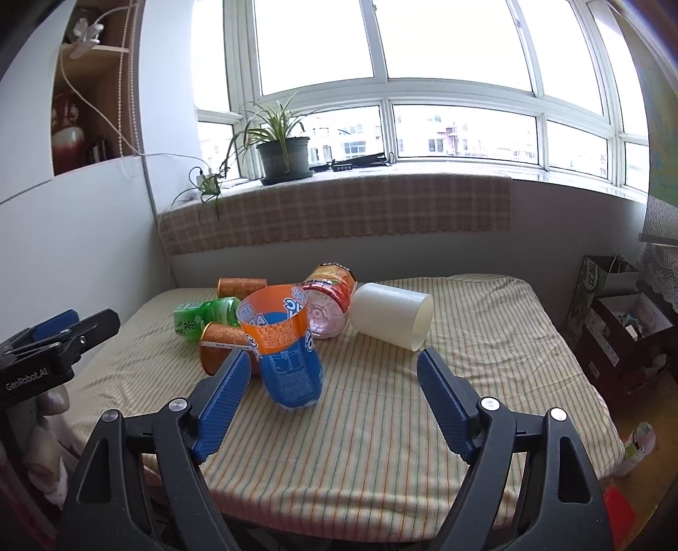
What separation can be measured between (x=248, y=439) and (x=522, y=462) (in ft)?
0.89

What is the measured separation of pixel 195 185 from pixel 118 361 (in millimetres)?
658

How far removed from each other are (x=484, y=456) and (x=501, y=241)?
1.969 feet

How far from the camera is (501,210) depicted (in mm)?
480

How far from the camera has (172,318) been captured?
0.46 m

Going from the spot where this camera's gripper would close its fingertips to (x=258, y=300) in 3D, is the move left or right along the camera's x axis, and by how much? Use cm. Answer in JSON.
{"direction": "left", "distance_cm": 6.8}

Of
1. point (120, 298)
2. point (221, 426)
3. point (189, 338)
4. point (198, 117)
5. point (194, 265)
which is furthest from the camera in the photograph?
point (198, 117)

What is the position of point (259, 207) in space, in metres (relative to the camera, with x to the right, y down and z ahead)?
(-0.173, -0.175, 0.576)

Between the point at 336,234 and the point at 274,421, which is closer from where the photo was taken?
the point at 274,421

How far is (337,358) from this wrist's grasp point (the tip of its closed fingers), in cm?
20.8

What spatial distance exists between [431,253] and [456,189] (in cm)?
15.5

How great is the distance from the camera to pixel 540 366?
0.24 meters

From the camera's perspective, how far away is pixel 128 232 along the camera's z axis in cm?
53.3

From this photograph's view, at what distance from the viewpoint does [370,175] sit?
51.6 centimetres

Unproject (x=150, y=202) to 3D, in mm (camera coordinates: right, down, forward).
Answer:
(-542, -235, 605)

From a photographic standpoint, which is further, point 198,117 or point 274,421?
point 198,117

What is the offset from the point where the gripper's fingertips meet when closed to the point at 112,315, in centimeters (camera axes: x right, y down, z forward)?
(-15.4, -1.4, 0.1)

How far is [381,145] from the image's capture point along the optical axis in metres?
1.16

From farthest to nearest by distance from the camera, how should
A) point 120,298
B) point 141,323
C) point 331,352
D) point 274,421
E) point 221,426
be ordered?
1. point 120,298
2. point 141,323
3. point 331,352
4. point 274,421
5. point 221,426

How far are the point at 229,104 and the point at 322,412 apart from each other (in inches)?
55.91

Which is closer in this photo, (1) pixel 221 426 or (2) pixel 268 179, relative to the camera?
(1) pixel 221 426

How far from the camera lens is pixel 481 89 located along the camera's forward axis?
87.6 cm

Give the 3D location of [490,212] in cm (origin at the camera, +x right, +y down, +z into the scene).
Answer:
(34.5, -15.3, 48.9)

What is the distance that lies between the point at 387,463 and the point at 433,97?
4.498ft

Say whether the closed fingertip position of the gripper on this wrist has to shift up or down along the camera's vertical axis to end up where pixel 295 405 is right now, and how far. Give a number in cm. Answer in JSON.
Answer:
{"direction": "down", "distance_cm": 8.9}

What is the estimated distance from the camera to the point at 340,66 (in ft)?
3.18

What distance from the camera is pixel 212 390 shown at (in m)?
0.08
